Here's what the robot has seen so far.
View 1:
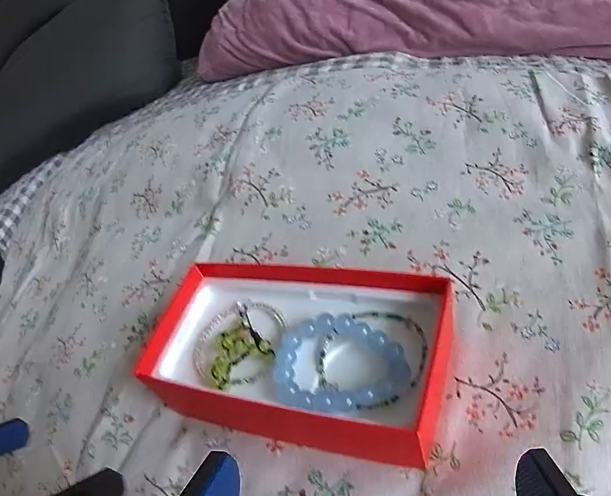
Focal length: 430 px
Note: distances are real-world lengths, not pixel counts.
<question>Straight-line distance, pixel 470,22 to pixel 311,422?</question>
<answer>roughly 21.8 inches</answer>
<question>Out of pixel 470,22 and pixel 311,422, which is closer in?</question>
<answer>pixel 311,422</answer>
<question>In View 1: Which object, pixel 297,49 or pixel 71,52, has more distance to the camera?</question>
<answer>pixel 71,52</answer>
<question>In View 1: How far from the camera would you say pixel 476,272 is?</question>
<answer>roughly 11.0 inches</answer>
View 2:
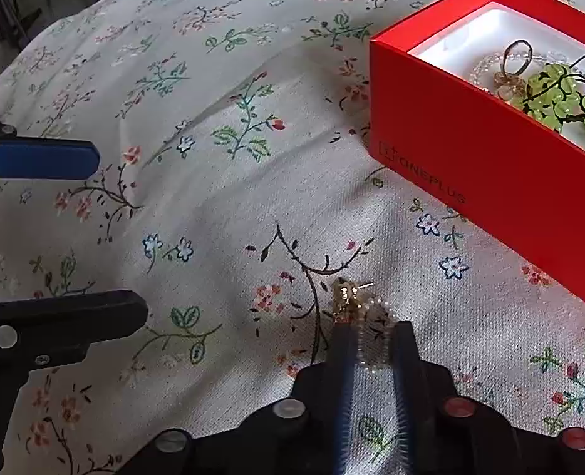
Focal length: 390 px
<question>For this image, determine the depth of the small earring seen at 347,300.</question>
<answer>roughly 4.9 inches</answer>
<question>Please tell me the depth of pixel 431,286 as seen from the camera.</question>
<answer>roughly 4.8 inches</answer>
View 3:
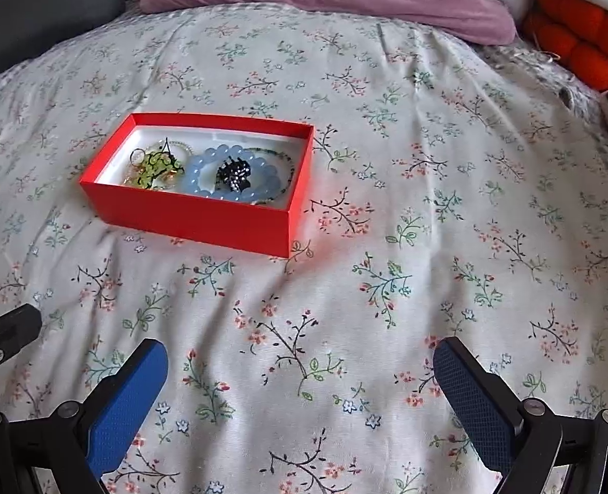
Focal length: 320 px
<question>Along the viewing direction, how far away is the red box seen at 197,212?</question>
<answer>roughly 8.4 inches</answer>
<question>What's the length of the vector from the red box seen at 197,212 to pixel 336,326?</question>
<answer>roughly 4.9 inches</answer>
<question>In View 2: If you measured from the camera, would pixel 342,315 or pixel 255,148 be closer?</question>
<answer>pixel 342,315</answer>
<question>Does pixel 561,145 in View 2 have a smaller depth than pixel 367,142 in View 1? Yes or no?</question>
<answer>yes</answer>
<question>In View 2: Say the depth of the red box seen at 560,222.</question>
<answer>roughly 3.8 inches</answer>
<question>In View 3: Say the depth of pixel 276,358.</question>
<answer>roughly 7.8 inches</answer>
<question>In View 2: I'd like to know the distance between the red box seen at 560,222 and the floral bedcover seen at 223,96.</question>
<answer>roughly 6.2 inches</answer>
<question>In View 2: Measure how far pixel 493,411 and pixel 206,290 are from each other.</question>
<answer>roughly 4.0 inches</answer>
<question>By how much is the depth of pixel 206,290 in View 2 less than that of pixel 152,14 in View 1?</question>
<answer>25.1 inches</answer>
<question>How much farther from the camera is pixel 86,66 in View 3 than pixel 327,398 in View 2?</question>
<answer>11.6 inches</answer>
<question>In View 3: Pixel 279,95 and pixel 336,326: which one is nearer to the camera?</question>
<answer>pixel 336,326</answer>
